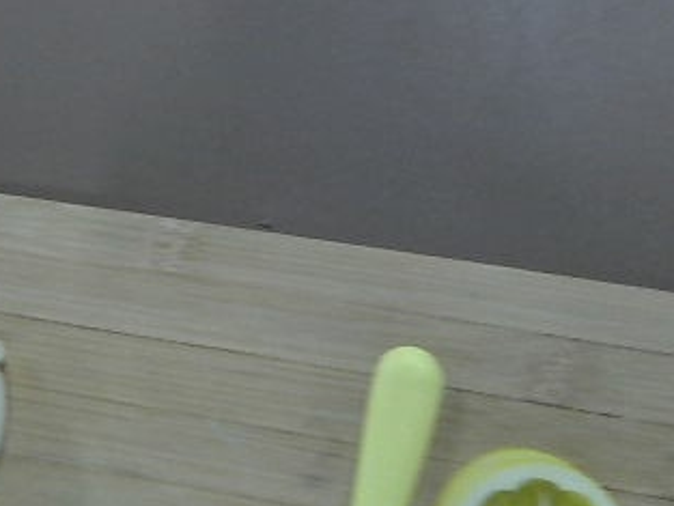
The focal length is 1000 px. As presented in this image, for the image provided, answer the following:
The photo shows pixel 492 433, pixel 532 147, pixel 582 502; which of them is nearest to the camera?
pixel 582 502

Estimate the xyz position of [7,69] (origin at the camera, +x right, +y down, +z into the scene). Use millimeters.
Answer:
(-128, -71, 380)

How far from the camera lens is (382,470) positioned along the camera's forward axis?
0.326 metres

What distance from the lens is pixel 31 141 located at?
37.6 cm

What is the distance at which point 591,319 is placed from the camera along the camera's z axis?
335 mm

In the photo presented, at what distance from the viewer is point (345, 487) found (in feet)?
1.094

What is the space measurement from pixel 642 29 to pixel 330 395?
175mm

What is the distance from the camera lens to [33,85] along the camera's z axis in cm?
37.9

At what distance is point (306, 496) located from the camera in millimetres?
334

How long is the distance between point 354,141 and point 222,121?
0.165 ft

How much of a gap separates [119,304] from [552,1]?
19.3 centimetres

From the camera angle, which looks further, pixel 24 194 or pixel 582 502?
pixel 24 194

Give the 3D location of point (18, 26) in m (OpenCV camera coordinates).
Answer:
(-0.125, -0.089, 0.382)

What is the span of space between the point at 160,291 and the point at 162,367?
26 millimetres

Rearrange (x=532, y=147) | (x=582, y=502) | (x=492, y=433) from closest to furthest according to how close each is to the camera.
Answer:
(x=582, y=502), (x=492, y=433), (x=532, y=147)

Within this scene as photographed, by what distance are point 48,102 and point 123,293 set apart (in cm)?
8.6

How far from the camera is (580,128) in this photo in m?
0.360

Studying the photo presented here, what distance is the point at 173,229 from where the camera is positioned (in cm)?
35.0

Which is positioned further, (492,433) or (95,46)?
(95,46)

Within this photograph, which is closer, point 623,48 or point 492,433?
point 492,433

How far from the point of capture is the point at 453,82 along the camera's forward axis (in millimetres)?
367

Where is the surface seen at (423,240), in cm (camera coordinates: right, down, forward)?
(3.1, -0.5, 35.9)

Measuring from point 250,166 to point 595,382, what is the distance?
142 mm
